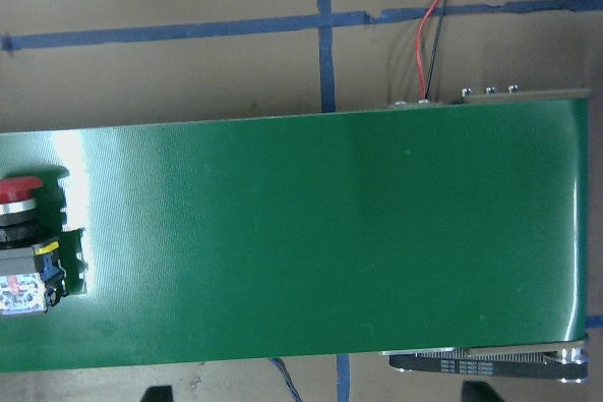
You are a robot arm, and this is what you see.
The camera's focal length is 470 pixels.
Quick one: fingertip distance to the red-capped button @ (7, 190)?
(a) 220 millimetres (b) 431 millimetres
a
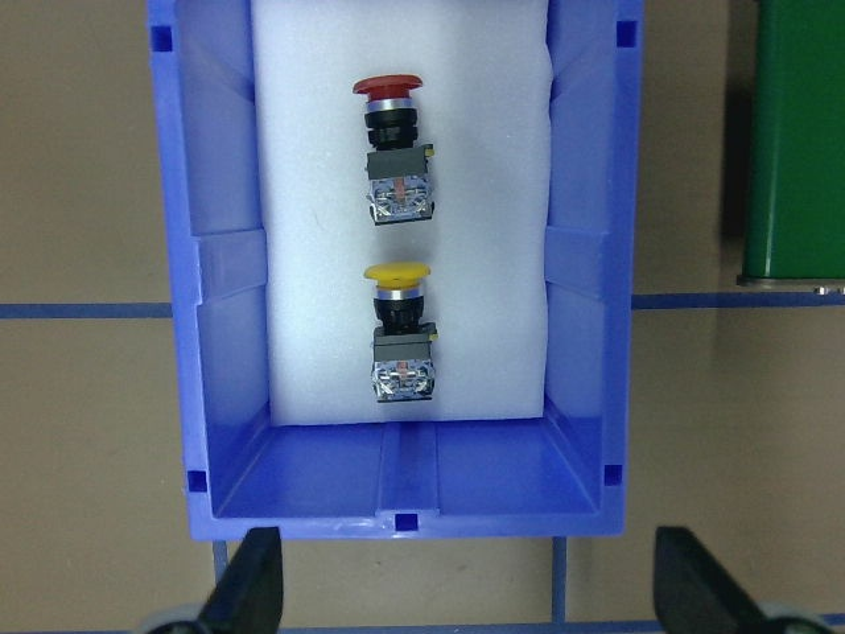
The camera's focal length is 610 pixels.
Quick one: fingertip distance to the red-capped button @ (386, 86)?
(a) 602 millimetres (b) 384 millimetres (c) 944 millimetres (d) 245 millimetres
d
